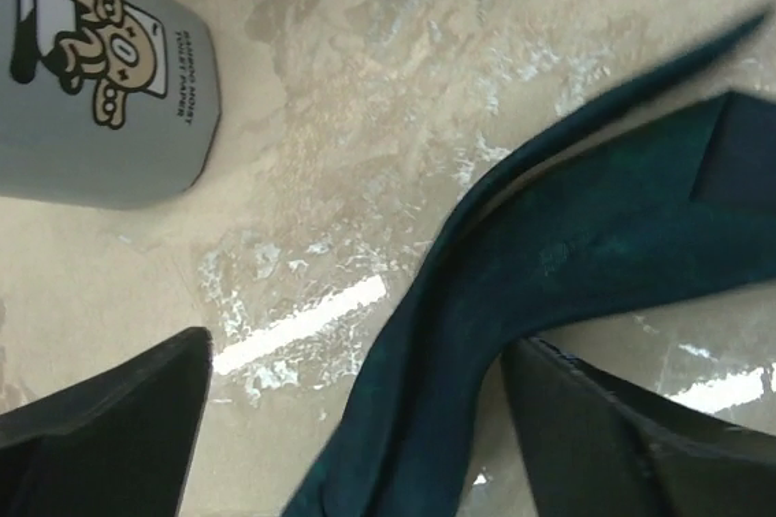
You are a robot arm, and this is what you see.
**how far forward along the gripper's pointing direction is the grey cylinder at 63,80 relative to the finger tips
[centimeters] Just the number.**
8.3

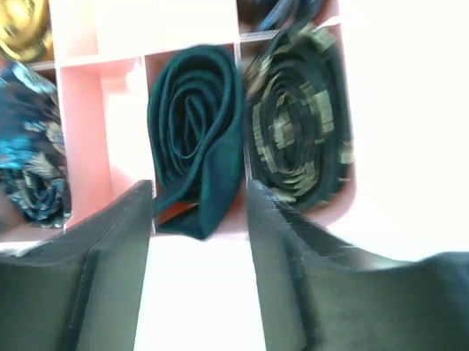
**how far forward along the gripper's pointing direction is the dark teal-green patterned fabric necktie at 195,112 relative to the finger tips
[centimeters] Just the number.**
7.7

